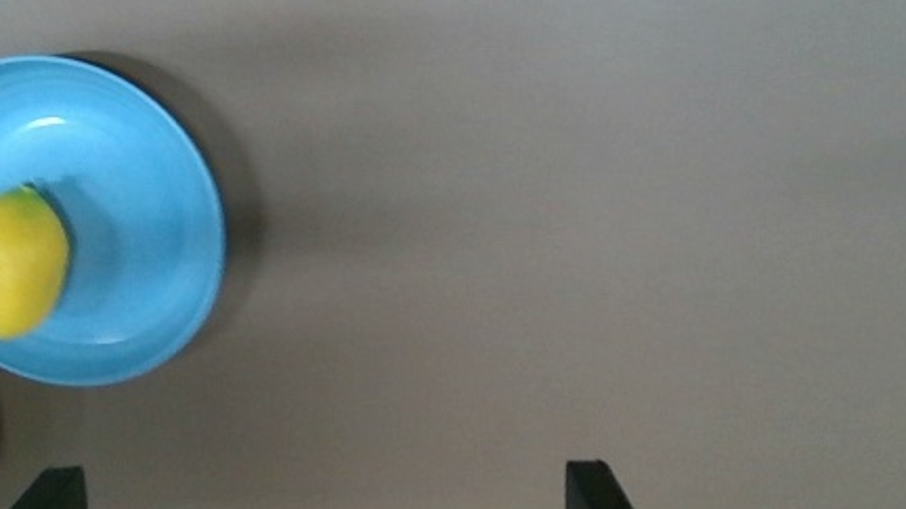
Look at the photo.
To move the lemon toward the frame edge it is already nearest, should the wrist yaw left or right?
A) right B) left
A)
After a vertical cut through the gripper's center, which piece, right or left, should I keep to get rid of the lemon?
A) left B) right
B)
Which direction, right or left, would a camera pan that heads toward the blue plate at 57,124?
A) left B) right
A)
